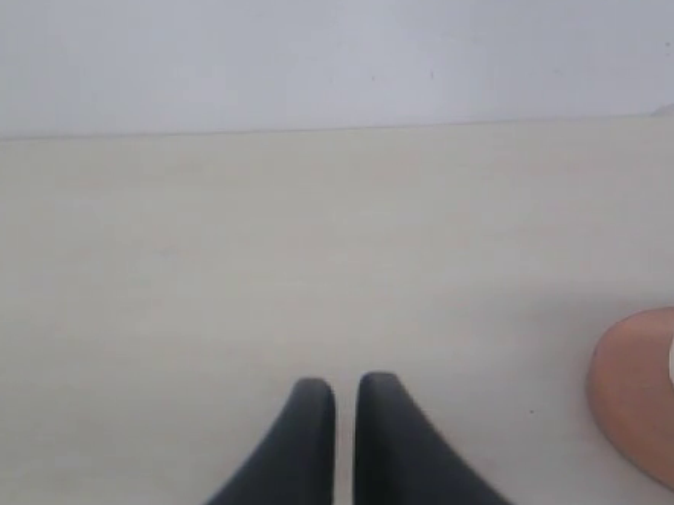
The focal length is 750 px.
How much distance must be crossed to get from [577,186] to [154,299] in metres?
0.325

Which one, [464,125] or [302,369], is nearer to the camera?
[302,369]

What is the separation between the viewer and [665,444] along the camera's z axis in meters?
0.325

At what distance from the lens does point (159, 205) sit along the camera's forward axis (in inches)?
21.45

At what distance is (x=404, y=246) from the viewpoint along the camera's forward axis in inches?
19.49

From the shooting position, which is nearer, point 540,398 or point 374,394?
point 374,394

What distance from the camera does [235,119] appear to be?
25.83 inches

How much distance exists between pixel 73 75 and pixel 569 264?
42.0 centimetres

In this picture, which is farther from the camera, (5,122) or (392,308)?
(5,122)

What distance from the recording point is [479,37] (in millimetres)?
636

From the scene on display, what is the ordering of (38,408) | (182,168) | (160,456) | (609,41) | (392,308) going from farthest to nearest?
1. (609,41)
2. (182,168)
3. (392,308)
4. (38,408)
5. (160,456)

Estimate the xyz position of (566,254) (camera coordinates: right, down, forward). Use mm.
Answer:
(149, 1, 487)

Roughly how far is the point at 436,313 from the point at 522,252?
92 mm

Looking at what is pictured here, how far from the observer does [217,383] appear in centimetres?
38.2

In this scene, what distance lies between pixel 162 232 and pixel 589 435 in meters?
0.303

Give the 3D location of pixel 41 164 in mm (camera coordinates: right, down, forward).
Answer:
(-235, -70, 606)

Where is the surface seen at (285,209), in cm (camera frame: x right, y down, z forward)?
(-3.7, -3.1, 54.0)

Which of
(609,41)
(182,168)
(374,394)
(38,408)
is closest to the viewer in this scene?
(374,394)

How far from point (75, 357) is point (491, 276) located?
24.7cm

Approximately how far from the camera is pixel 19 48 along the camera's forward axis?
60.6 cm

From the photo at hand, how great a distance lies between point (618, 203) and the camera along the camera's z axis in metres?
0.546

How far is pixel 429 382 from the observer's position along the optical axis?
0.382 m

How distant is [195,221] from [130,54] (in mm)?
180
